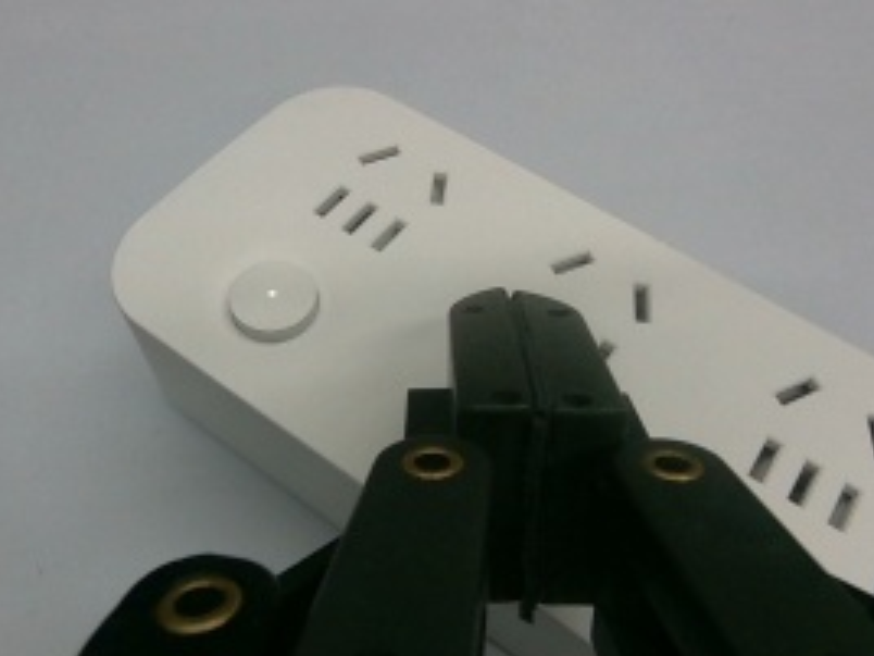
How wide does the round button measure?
around 0.5 inches
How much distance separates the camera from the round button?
around 4.4 inches
